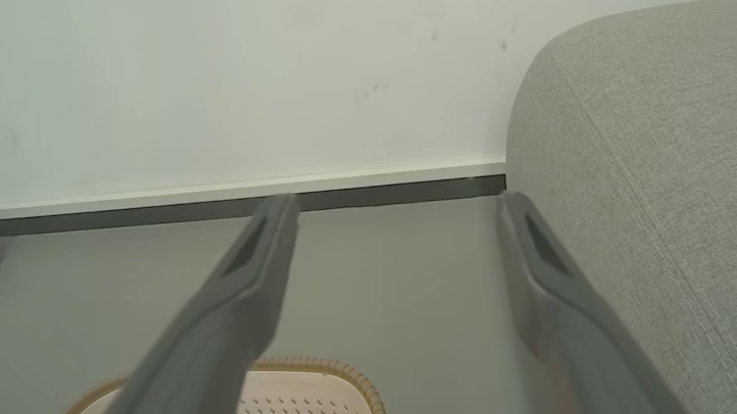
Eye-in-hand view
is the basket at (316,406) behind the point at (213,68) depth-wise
no
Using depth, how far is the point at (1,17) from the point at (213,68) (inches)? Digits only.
11.3
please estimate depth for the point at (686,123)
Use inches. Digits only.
12.0
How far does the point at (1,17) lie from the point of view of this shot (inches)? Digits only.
27.0
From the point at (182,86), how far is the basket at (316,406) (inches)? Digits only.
19.2
